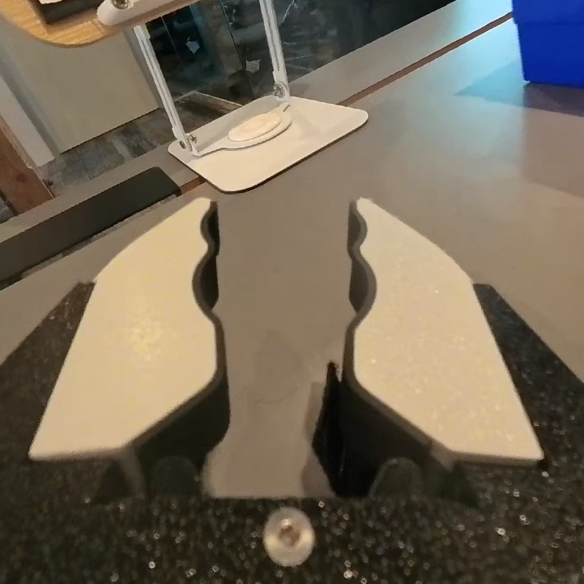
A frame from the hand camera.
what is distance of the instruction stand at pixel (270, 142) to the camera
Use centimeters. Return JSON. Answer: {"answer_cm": 43.3}
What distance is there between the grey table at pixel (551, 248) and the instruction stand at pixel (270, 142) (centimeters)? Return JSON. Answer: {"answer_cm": 29.3}
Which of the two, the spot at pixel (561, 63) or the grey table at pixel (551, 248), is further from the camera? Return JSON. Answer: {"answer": "spot at pixel (561, 63)"}
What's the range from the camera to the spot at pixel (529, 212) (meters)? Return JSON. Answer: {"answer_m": 0.248}
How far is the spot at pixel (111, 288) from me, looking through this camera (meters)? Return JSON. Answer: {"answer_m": 0.091}
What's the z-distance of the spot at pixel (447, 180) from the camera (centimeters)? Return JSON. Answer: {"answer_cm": 29.7}
